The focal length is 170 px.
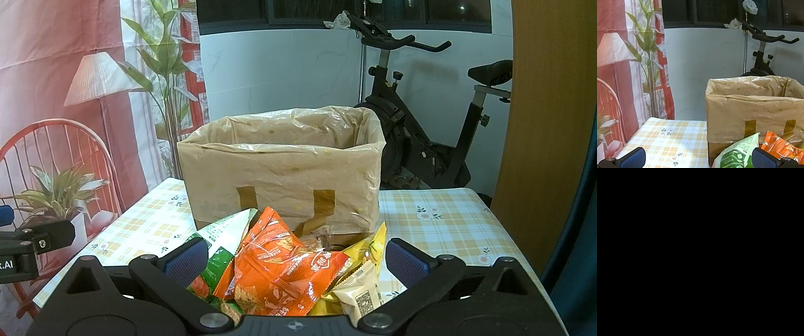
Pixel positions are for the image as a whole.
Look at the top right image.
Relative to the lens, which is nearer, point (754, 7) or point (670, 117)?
point (670, 117)

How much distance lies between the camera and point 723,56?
1731mm

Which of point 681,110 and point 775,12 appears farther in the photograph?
point 775,12

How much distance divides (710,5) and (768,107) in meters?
1.626

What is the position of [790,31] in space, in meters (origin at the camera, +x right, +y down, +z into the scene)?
(0.892, -0.558, 1.443)

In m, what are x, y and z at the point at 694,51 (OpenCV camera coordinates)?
(-0.049, -0.300, 1.507)

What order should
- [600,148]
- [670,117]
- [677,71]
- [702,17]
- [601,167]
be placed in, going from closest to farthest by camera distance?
[601,167]
[600,148]
[670,117]
[677,71]
[702,17]

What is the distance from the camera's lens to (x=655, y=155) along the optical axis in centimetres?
50.2

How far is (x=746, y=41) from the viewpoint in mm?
1907

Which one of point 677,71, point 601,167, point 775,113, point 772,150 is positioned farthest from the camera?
point 677,71

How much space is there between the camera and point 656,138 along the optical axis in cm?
60.3

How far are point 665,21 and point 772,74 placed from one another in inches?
43.03

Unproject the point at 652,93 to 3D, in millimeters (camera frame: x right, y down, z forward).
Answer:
(-256, 49, 875)

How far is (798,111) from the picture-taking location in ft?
1.192

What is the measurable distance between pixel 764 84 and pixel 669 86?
65.0cm

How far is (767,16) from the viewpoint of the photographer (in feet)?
5.850

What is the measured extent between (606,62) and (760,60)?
1.337 m

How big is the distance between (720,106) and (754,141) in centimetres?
11.6

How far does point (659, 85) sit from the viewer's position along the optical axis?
0.935 metres

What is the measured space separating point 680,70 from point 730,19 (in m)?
0.966

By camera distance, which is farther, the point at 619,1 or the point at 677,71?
the point at 677,71

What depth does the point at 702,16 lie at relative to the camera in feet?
5.435

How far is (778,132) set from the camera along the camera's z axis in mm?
388
